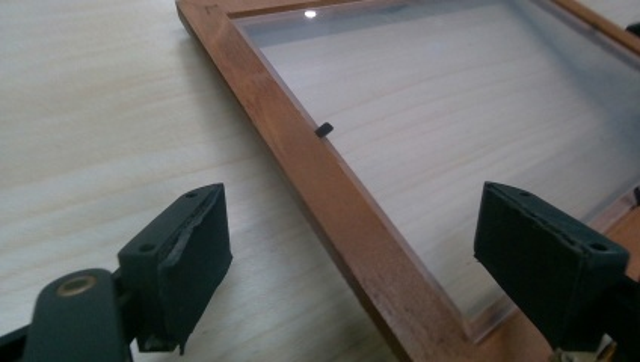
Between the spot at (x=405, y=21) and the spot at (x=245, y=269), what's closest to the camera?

The spot at (x=245, y=269).

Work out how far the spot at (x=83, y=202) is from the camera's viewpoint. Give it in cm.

11.8 cm.

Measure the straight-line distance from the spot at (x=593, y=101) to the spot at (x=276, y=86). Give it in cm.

22.7 cm.

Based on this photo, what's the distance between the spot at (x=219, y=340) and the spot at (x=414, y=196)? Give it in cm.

10.1 cm.

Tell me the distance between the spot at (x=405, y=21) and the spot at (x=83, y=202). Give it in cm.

20.3 cm.

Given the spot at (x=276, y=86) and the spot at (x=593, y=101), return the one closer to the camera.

The spot at (x=276, y=86).

